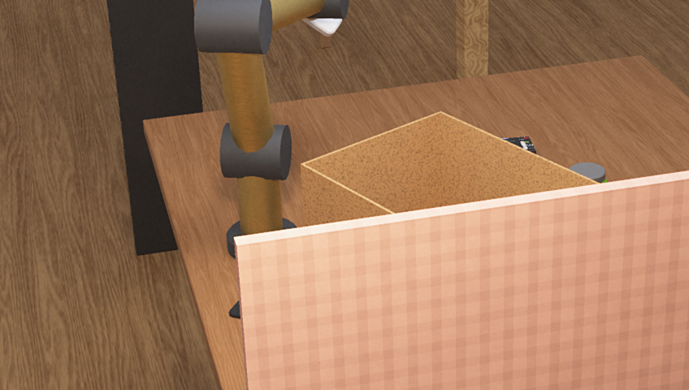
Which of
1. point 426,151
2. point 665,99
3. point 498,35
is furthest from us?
point 498,35

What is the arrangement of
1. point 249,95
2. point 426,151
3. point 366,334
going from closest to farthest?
point 366,334 < point 249,95 < point 426,151

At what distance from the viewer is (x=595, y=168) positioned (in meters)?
2.585

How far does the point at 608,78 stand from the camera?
327.1 cm

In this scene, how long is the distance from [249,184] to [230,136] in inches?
3.50

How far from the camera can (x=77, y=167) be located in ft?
16.797

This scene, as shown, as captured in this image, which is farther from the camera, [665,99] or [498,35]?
[498,35]

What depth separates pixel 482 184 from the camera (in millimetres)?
2586

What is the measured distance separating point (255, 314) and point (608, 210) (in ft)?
1.462

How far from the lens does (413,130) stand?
101.94 inches

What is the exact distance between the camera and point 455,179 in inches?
104.00

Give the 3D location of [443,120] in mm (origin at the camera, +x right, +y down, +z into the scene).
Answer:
(168, -127, 2616)

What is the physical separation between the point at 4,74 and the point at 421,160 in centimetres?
357.3

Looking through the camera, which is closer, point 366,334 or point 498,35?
point 366,334

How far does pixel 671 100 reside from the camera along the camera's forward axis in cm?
315.8

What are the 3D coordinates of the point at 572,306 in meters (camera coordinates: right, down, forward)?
(0.284, 0.139, 1.913)

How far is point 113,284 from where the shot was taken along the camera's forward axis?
4.424 meters

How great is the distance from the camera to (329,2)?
2624mm

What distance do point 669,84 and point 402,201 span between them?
87.0cm

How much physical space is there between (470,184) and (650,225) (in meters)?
0.745

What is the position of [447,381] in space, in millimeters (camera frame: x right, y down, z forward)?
(129, 233, 1919)

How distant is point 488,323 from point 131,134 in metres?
2.636
